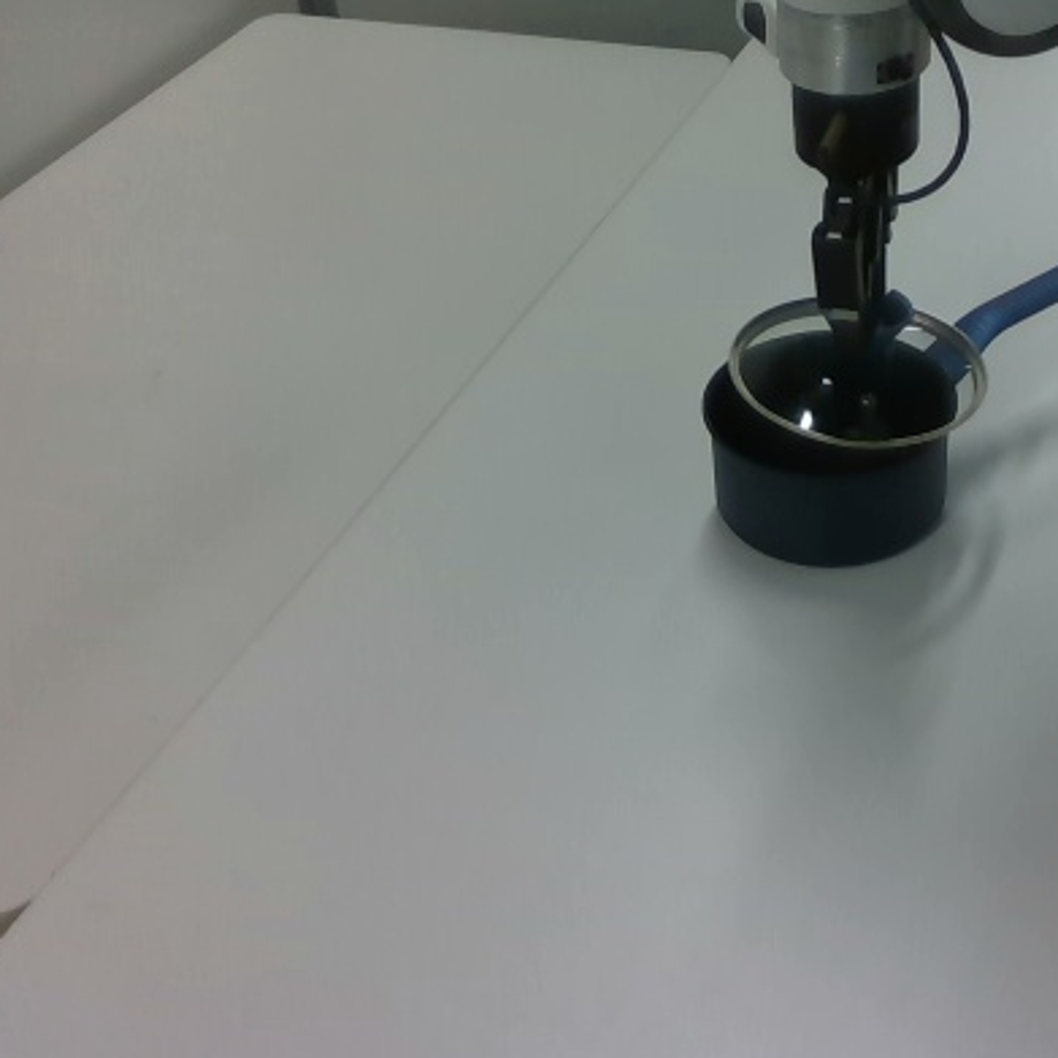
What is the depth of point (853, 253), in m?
0.950
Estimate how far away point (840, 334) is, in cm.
101.9
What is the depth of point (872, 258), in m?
0.991
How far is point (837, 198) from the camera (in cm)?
96.8
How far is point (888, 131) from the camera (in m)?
0.942
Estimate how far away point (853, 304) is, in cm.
98.0
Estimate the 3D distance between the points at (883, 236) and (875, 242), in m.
0.062
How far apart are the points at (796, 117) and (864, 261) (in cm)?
9.7
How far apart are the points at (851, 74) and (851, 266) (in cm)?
11.2
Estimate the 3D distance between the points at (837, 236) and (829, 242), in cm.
0.6
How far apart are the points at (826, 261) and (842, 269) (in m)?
0.011
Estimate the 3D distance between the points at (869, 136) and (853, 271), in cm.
7.8
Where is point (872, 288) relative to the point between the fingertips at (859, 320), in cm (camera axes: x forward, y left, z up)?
1.6, -1.0, 2.2
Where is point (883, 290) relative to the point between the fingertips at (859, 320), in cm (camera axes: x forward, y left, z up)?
1.5, -1.7, 2.0
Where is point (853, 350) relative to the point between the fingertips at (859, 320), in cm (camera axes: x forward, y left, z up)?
-2.7, 0.6, -2.0
